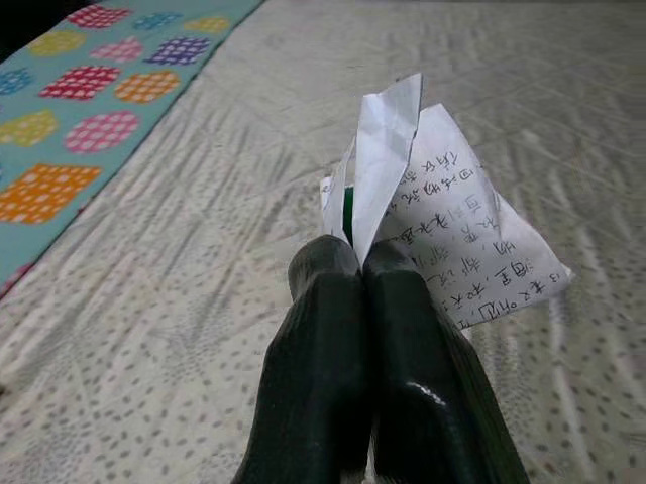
**Looking at this photo, what's the depth of the point at (631, 112)?
1: 70 cm 2: 112 cm 3: 179 cm**
1

**How much extra depth does the point at (44, 255) have over the point at (255, 344)?
1: 11 cm 2: 24 cm 3: 5 cm**
1

**In this picture, how far from the camera is the point at (40, 158)?
1: 69 cm 2: 34 cm**
1

**How far is the point at (542, 379) from me, looking through this camera?
1: 38 cm 2: 18 cm**
1

